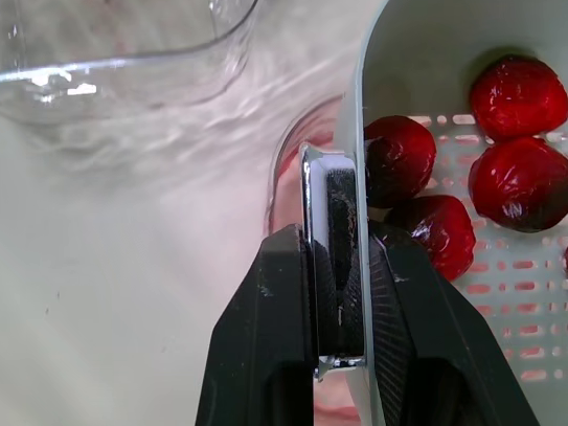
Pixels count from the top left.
Depth ordering question: the point at (320, 220) in front of the point at (318, 79) relative to the camera? (Y/N)
Answer: Y
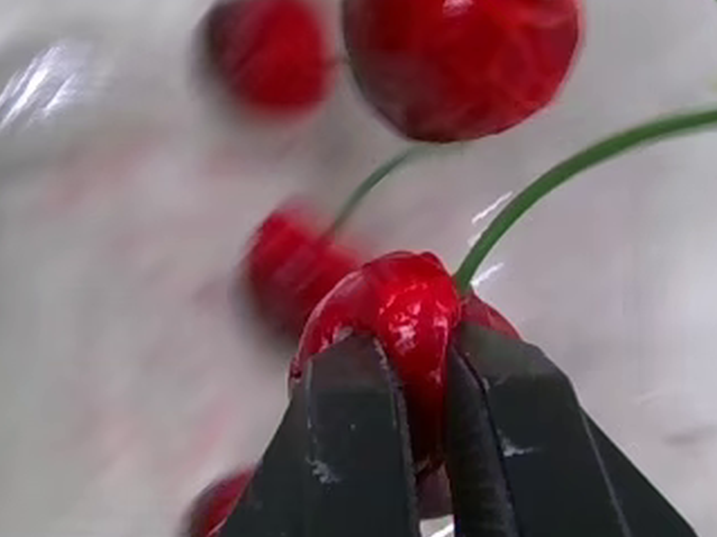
Depth ordering question: the point at (378, 419) in front of the point at (304, 232) relative to the camera? (Y/N)
Answer: Y
